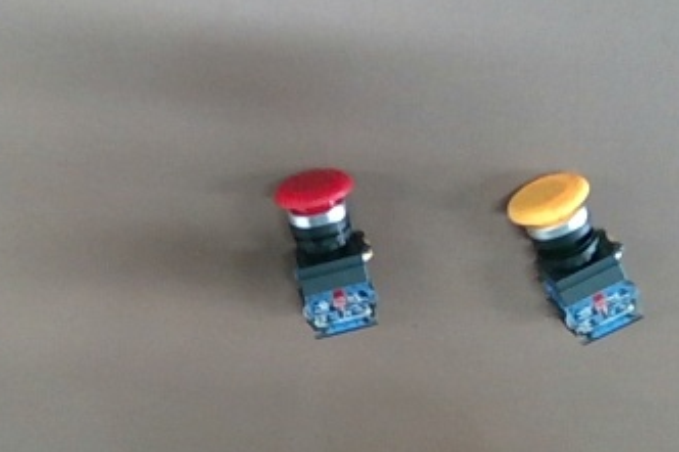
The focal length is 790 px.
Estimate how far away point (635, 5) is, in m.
0.371
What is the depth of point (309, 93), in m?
0.389
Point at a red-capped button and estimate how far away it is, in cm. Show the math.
Position in the image: (309, 193)
Endpoints: (275, 199), (353, 185)
Size in the image = sqrt((353 - 275)**2 + (199 - 185)**2) = 79 px
True size ~ 3.8 cm
Depth = focal length * true size / size in the image = 790 * 3.8 / 79 = 38.0 cm
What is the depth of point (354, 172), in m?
0.400
